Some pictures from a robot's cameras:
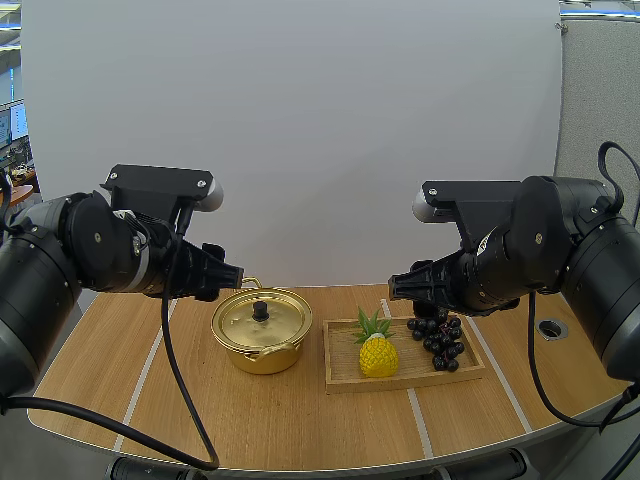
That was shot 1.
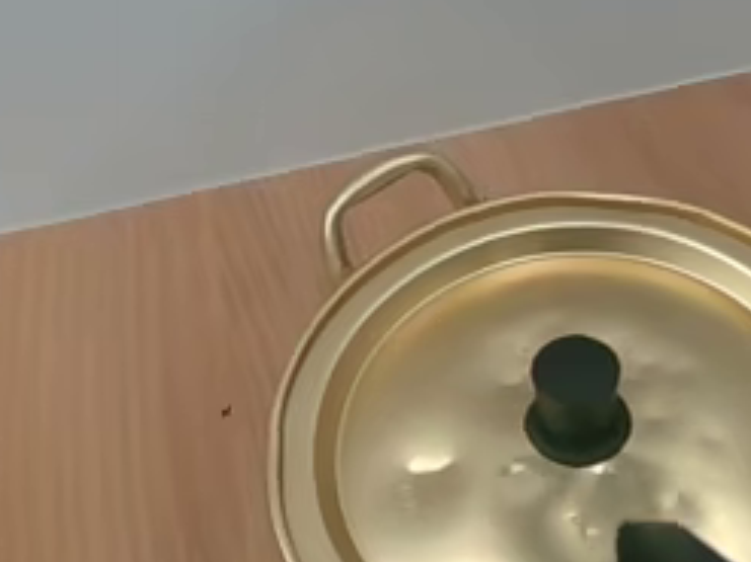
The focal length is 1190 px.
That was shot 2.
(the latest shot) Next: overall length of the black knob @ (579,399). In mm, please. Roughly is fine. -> around 34 millimetres
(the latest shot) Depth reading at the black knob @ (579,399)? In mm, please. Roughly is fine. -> around 295 millimetres
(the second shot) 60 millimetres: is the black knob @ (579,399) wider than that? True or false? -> false
